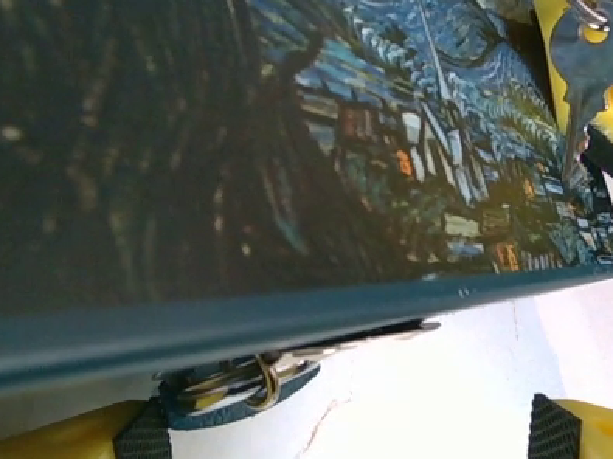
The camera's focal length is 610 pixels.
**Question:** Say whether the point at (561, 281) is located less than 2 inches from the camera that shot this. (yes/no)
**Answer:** no

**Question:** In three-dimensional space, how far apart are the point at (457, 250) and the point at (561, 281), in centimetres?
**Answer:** Approximately 2.8 centimetres.

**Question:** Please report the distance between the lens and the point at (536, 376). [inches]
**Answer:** Maybe 10.3 inches.

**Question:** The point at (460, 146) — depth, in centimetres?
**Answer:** 7.3 centimetres or so.

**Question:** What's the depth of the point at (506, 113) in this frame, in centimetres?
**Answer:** About 8.8 centimetres from the camera.

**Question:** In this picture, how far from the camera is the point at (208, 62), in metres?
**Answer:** Maybe 0.045 metres.

